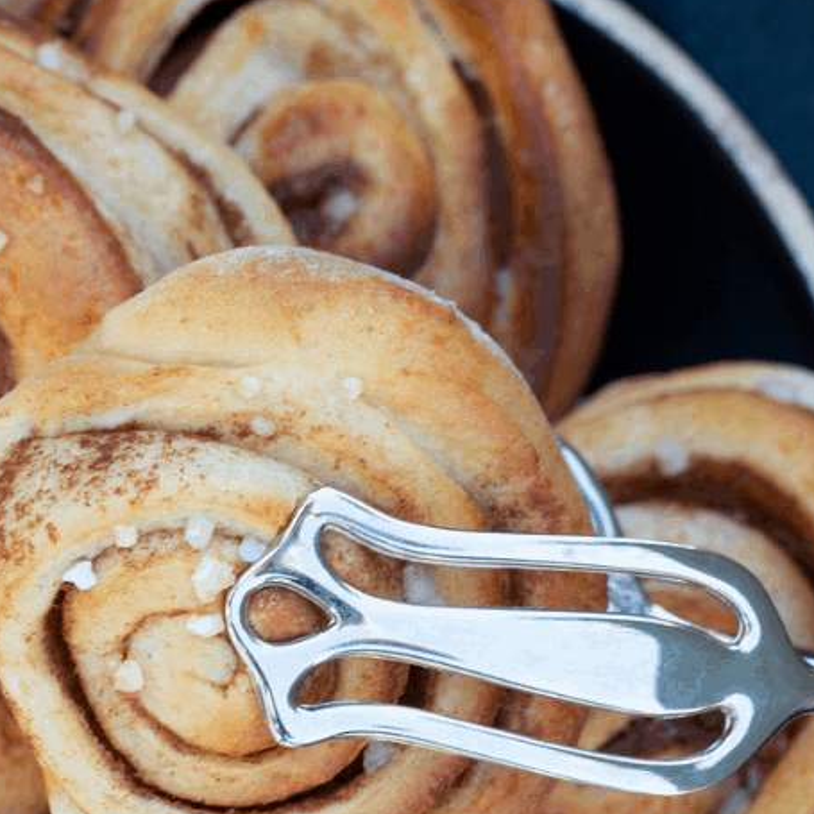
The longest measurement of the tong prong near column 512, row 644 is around 6.6 centimetres.
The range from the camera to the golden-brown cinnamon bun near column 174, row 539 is 25.8 centimetres.
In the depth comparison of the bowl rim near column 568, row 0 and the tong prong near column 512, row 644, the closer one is the tong prong.
